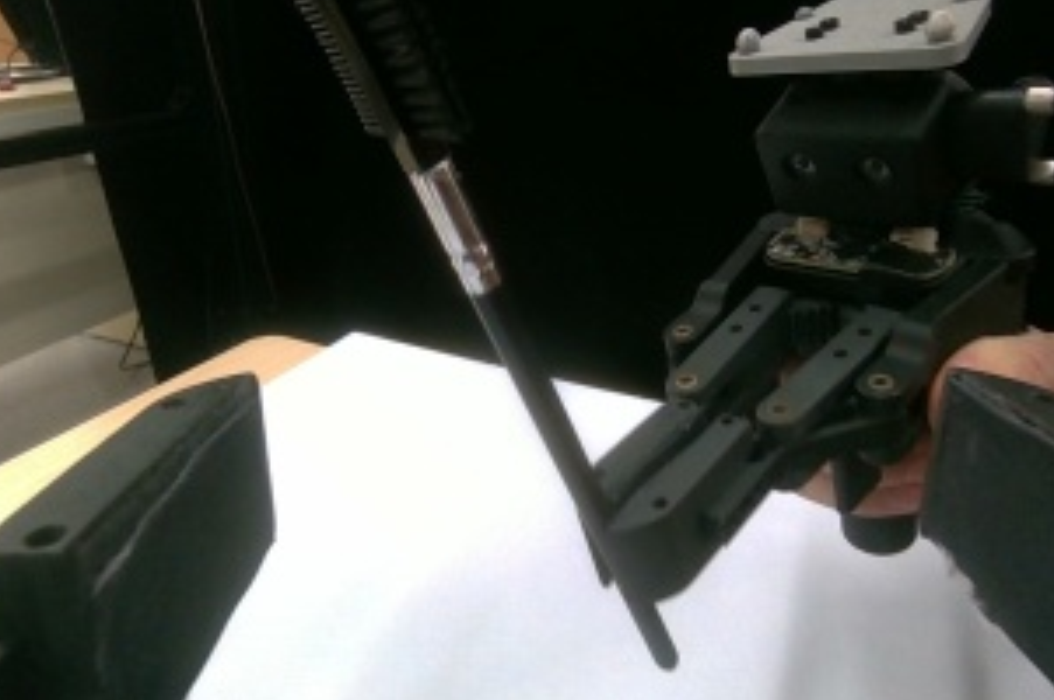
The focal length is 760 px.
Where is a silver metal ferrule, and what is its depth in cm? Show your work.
Position in the image: (435, 180)
Edge pixels: (429, 168), (490, 290)
Size in pixels = √((490 - 429)² + (290 - 168)²) = 136 px
Actual size ≈ 1.9 cm
Depth = focal length × actual size / size in pixels = 760 × 1.9 / 136 = 10.6 cm
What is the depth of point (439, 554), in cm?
37.7
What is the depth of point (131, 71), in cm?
117.2
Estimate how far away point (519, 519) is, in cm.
40.3
